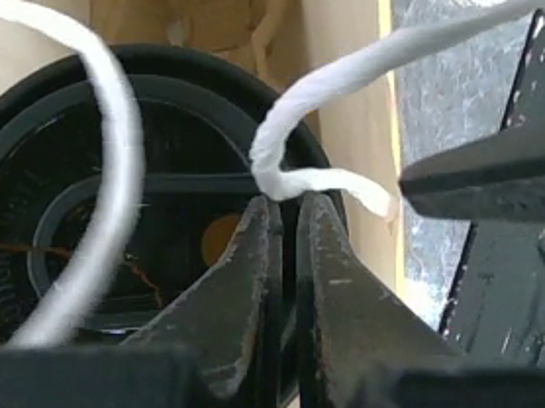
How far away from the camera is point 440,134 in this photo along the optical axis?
0.45 m

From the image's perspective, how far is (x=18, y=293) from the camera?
152 millimetres

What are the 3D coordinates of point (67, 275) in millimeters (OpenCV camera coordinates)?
(-39, 13, 150)

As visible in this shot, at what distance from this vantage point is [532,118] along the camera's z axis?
1.465 feet

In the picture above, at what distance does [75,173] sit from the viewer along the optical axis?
15.1 centimetres

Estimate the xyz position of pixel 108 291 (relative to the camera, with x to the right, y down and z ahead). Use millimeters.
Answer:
(-32, 16, 153)

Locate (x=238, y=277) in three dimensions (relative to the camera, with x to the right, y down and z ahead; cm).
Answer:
(-0.4, 0.9, 10.1)

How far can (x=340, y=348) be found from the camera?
3.09 inches

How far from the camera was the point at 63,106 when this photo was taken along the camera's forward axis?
0.15 m

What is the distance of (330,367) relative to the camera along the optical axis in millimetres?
72

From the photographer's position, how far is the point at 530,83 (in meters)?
0.44

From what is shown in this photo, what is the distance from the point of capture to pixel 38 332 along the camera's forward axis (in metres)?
0.15
